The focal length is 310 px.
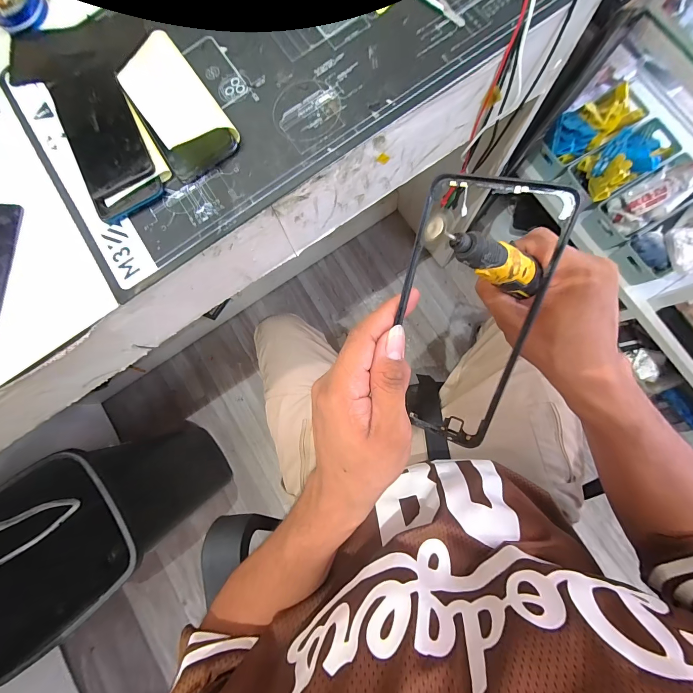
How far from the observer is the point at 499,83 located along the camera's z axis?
34.6 cm

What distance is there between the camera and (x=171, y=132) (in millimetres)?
293

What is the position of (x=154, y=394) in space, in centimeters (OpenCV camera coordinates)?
(-69.0, 17.4, 110.3)

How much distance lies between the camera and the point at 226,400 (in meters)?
1.093

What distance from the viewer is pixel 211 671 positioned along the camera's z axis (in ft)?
0.702

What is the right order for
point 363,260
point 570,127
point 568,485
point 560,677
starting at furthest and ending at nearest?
point 363,260
point 570,127
point 568,485
point 560,677

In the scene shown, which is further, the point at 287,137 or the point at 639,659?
the point at 287,137

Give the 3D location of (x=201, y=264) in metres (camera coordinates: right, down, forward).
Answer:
(-0.158, -0.089, 0.334)

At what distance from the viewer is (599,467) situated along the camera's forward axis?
0.293m

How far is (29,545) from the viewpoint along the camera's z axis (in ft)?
2.002

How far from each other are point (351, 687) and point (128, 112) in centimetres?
51.5

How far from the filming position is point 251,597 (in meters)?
0.261

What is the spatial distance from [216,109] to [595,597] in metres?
0.512

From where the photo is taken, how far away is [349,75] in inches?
12.67

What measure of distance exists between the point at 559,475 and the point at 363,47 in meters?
0.561

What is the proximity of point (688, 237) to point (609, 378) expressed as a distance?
2.292 ft

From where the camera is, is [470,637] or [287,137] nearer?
[470,637]

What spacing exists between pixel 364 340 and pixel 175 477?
1.094 m

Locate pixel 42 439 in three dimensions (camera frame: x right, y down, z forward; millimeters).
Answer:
(-778, 237, 785)

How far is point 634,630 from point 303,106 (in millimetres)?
488

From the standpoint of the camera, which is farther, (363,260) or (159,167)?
(363,260)

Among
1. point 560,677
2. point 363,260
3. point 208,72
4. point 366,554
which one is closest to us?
point 560,677

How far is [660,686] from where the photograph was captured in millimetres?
147
